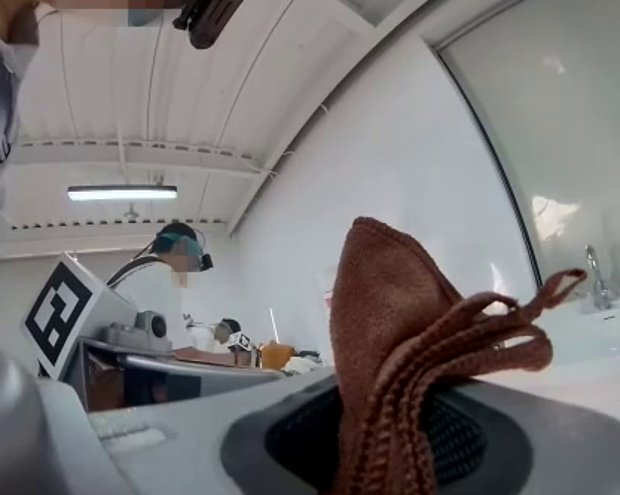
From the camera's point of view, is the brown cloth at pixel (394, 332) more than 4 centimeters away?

Yes

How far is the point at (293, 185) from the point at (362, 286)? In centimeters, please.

Approximately 252.7 centimeters

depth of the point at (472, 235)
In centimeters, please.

Approximately 91.5 centimeters

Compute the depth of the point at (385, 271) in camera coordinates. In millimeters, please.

Approximately 91 millimeters

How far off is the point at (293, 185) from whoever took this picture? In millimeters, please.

Approximately 2509 millimeters

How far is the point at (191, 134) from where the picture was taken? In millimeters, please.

Approximately 2320 millimeters

